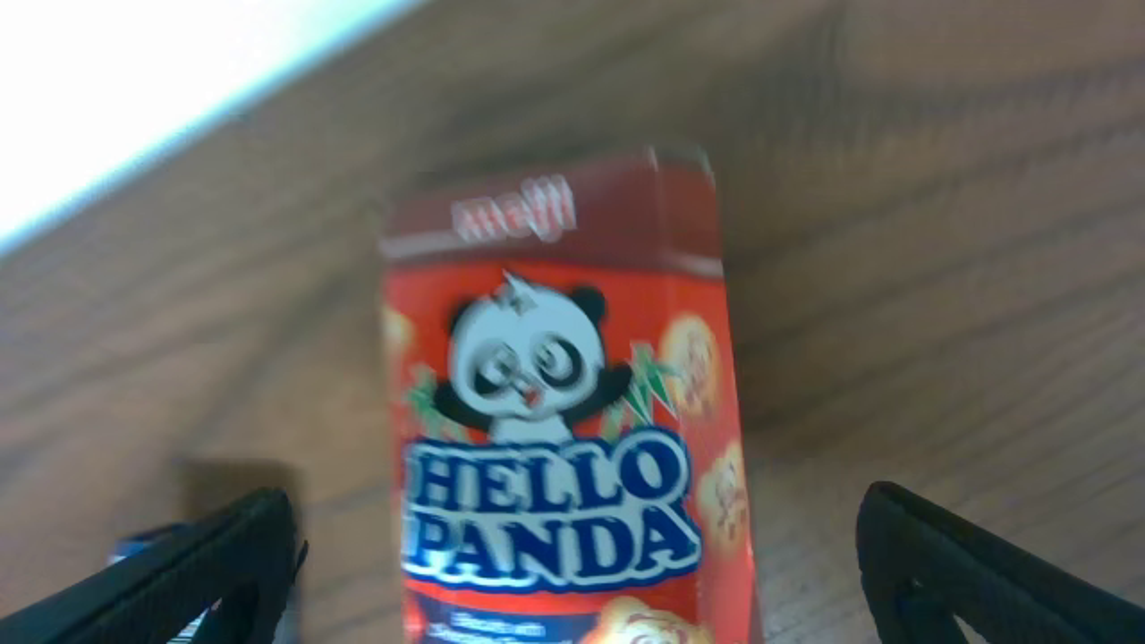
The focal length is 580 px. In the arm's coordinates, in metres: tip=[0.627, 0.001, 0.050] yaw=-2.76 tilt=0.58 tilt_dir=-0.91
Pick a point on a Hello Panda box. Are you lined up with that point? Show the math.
Hello Panda box: at (575, 525)
Spot straight below the gripper: (578, 516)
Gap right in the image ≈ -0.001 m
Gap up in the image ≈ -0.002 m
Image right, in the arm's axes = (cos(yaw), sin(yaw)) = (cos(-2.76), sin(-2.76)) = (-0.928, -0.372)
Image up, in the arm's axes = (-sin(yaw), cos(yaw)) = (0.372, -0.928)
Move = gap right × image right + gap up × image up = -0.001 × (-0.928, -0.372) + (-0.002) × (0.372, -0.928) = (0.000, 0.002) m
Goal = tip + move = (0.627, 0.001) + (0.000, 0.002) = (0.627, 0.003) m
Distance to move = √(0.000² + 0.002²) = 0.002 m
Lined up (within 0.02 m)? 0.002 < 0.02, so yes
